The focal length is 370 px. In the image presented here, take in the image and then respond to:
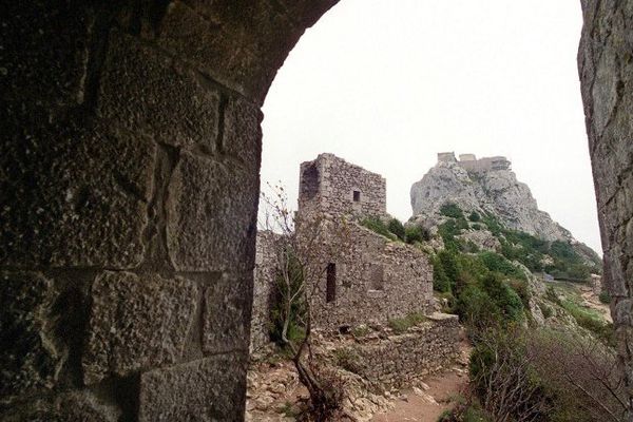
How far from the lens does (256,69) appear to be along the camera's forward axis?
4.41ft

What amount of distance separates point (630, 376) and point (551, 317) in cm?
2139

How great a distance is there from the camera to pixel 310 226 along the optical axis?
1089 cm

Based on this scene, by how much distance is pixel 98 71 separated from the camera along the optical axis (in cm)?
94

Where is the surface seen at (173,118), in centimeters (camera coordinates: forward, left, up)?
(112, 43, 28)

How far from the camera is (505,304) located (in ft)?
53.3

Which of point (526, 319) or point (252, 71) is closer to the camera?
point (252, 71)

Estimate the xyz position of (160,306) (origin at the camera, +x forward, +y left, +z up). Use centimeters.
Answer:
(104, 44, -27)

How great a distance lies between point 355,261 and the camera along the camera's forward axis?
1172cm

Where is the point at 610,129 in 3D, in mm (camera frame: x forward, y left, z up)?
(1598, -1264, 352)

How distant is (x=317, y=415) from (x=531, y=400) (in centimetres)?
566

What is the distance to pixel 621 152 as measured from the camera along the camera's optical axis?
4.91 feet

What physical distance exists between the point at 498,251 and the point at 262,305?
24.3 metres

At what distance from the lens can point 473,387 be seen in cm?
980

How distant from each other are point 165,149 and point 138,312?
1.52 feet

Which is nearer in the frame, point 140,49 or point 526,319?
point 140,49

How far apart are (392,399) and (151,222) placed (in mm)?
9585

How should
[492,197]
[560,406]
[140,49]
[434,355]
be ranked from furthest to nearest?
[492,197] → [434,355] → [560,406] → [140,49]

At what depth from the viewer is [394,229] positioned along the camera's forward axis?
19.1 m

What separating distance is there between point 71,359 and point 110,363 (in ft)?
0.29

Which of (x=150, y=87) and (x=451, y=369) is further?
(x=451, y=369)

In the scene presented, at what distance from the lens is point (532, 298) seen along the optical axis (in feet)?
62.0

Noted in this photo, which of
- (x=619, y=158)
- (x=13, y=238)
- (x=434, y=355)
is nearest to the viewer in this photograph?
(x=13, y=238)
